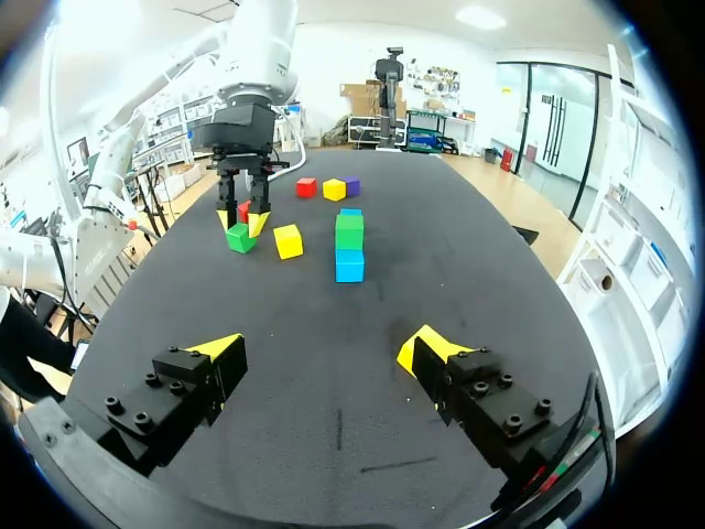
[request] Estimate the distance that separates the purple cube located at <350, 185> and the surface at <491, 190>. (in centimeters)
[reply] roughly 307.0 centimeters
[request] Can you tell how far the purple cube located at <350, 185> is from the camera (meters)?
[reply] roughly 0.427 meters
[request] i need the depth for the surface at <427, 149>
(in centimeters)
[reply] roughly 381.4 centimeters
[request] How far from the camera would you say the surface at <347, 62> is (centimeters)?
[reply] roughly 300.2 centimeters
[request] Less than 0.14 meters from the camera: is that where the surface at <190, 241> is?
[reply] no
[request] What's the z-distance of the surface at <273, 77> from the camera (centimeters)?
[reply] roughly 22.0 centimeters
